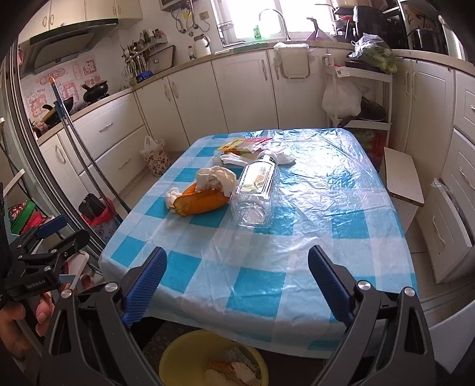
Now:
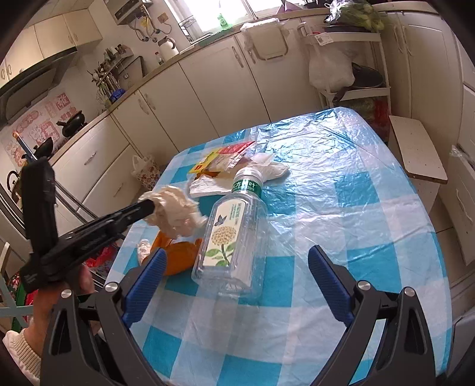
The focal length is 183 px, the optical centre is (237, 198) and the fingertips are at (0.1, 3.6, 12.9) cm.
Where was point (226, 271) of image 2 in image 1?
[257, 194]
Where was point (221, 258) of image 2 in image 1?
[254, 188]
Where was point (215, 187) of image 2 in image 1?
[241, 160]
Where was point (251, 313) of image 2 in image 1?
[262, 239]
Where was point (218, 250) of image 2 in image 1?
[252, 185]
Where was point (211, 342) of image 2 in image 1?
[230, 258]
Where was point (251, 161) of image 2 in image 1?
[269, 150]
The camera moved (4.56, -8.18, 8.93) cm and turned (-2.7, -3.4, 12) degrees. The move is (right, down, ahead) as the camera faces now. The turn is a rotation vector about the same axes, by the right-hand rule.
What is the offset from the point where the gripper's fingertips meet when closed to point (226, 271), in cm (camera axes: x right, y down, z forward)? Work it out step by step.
In image 1: (257, 194)
Lens distortion: small
Corrected for the turn = (257, 194) rotated by (2.7, 3.4, -12) degrees = (266, 180)
Parallax in y = 180 - 271 = -91 px
Pixels from centre = 180 - 198 = -18 px
Depth = (focal length * move down - pixels from centre * move ahead) / parallax = (183 * (-8.18) - (-18) * 8.93) / (-91) = (-1496.94 - (-160.74)) / (-91) = -1336.2 / (-91) = 14.7 cm
Right of the camera ~ -0.9 cm
Down from the camera ~ 6.2 cm
From the fingertips = (right, down, depth) - fingertips = (-0.9, 6.2, 14.7) - (0.1, 3.6, 12.9) = (-1.0, 2.6, 1.8) cm
Between the fingers? no
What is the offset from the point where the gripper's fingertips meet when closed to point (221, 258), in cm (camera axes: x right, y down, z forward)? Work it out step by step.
In image 1: (254, 188)
Lens distortion: small
Corrected for the turn = (254, 188) rotated by (2.7, 3.4, -12) degrees = (262, 175)
Parallax in y = 175 - 258 = -83 px
Pixels from centre = 175 - 198 = -23 px
Depth = (focal length * move down - pixels from centre * move ahead) / parallax = (183 * (-8.18) - (-23) * 8.93) / (-83) = (-1496.94 - (-205.39)) / (-83) = -1291.55 / (-83) = 15.6 cm
Right of the camera ~ -1.4 cm
Down from the camera ~ 5.3 cm
From the fingertips = (right, down, depth) - fingertips = (-1.4, 5.3, 15.6) - (0.1, 3.6, 12.9) = (-1.5, 1.7, 2.7) cm
Between the fingers? no
